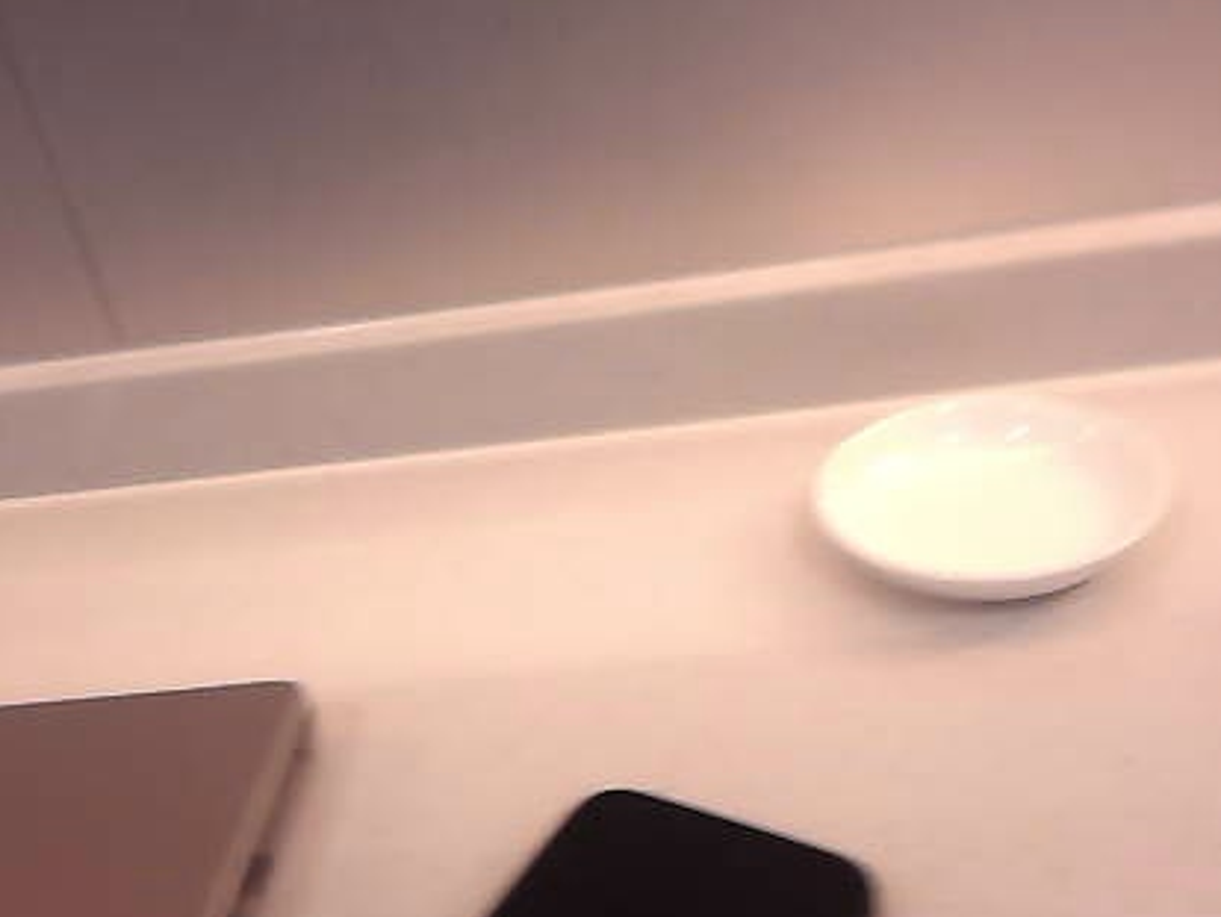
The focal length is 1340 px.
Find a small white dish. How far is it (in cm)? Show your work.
Location: (1001, 493)
Edges: (815, 496), (1169, 496)
Span in the image = 1169 - 815 = 354 px
Real span ≈ 10.2 cm
Depth = focal length · real span / span in the image = 1340 · 10.2 / 354 = 38.6 cm
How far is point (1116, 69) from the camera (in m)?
0.442
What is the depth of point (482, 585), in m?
0.447
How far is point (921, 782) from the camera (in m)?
0.341
